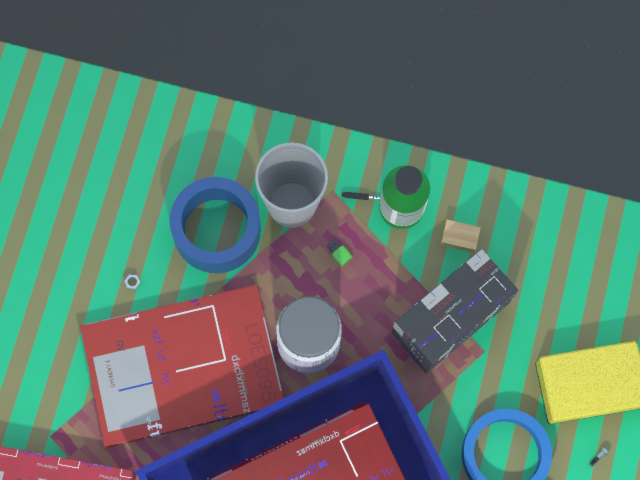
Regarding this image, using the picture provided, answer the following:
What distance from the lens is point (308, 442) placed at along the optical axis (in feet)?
4.957

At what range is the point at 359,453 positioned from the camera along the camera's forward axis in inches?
59.65

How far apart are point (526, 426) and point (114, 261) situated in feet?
1.679

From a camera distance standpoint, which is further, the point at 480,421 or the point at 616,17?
the point at 616,17

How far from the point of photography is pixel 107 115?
5.570 feet

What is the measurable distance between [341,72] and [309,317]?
3.741 ft

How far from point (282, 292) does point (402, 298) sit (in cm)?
14.0

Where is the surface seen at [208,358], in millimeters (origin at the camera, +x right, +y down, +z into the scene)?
(-127, 135, 1610)

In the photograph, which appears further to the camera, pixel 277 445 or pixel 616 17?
pixel 616 17

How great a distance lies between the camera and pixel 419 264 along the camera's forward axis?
1.657m

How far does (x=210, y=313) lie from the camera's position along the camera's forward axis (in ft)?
5.324

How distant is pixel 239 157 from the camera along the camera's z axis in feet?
5.534

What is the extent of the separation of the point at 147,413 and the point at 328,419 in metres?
0.206

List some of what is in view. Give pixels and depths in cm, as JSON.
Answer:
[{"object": "jar", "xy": [308, 334], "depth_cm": 152.5}, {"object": "bottle", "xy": [404, 196], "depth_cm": 157.4}]

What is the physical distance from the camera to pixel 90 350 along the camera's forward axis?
5.283 feet

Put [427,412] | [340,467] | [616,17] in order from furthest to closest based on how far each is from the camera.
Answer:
[616,17] > [427,412] > [340,467]

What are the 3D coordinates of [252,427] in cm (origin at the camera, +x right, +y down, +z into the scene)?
(-7.5, 20.9, 157.7)

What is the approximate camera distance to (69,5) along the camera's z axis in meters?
2.625
